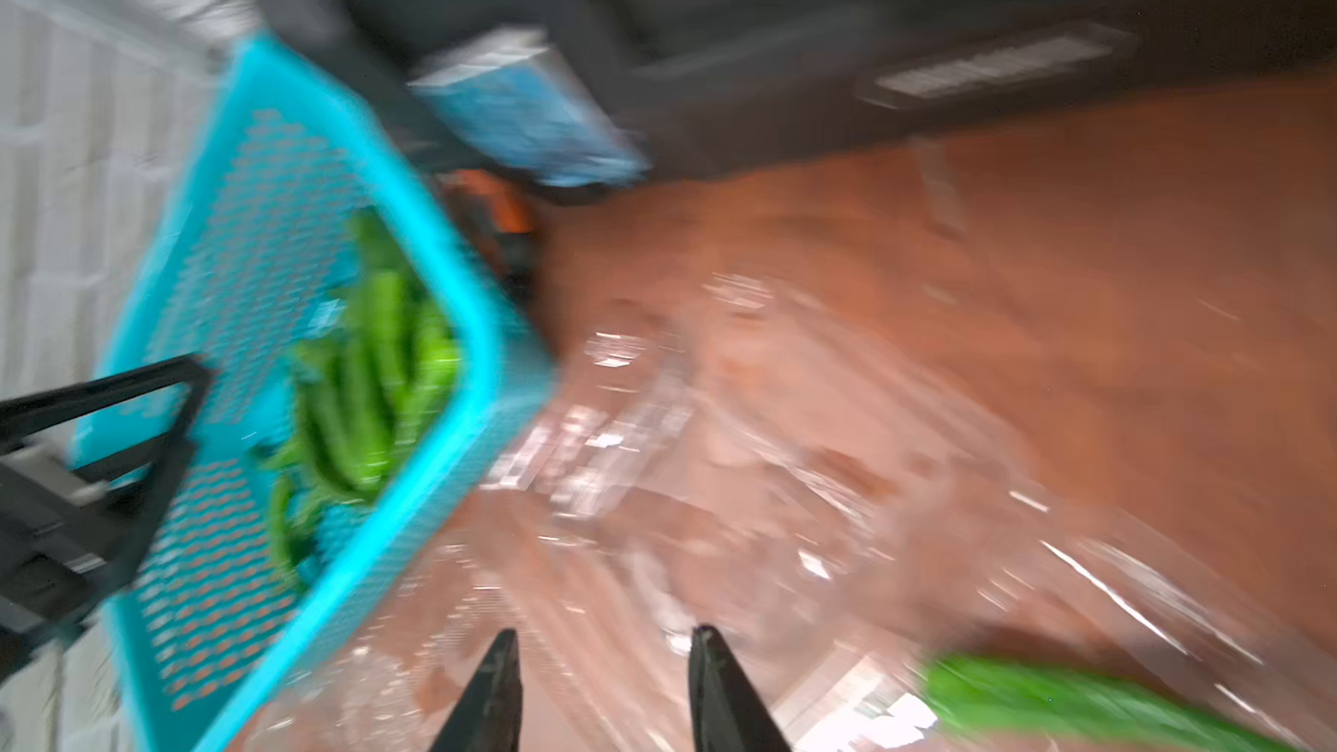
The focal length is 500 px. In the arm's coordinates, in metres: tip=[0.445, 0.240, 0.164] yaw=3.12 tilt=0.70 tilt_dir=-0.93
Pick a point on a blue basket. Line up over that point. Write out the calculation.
Blue basket: pixel (214, 633)
Going straight down, the gripper lands at: (776, 519)
Error right in the picture ≈ -0.362 m
Error up in the picture ≈ -0.098 m
Picture right, in the arm's axes = (cos(yaw), sin(yaw)) = (cos(3.12), sin(3.12)) = (-1.000, 0.022)
Picture up, in the arm's axes = (-sin(yaw), cos(yaw)) = (-0.022, -1.000)
Move = error right · picture right + error up · picture up = -0.362 · (-1.000, 0.022) + (-0.098) · (-0.022, -1.000) = (0.364, 0.090) m
New position = tip + move = (0.445, 0.240) + (0.364, 0.090) = (0.809, 0.330) m
Length of the move = √(0.364² + 0.090²) = 0.375 m
Lined up before moving (within 0.02 m)? 0.375 ≥ 0.02, so no
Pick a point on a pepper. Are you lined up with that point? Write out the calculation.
Pepper: pixel (980, 692)
Going straight down, the gripper lands at: (776, 519)
Error right in the picture ≈ 0.074 m
Error up in the picture ≈ -0.048 m
Picture right, in the arm's axes = (cos(yaw), sin(yaw)) = (cos(3.12), sin(3.12)) = (-1.000, 0.022)
Picture up, in the arm's axes = (-sin(yaw), cos(yaw)) = (-0.022, -1.000)
Move = error right · picture right + error up · picture up = 0.074 · (-1.000, 0.022) + (-0.048) · (-0.022, -1.000) = (-0.073, 0.050) m
New position = tip + move = (0.445, 0.240) + (-0.073, 0.050) = (0.372, 0.290) m
Length of the move = √((-0.073)² + 0.050²) = 0.088 m
Lined up (within 0.02 m)? 0.088 ≥ 0.02, so no
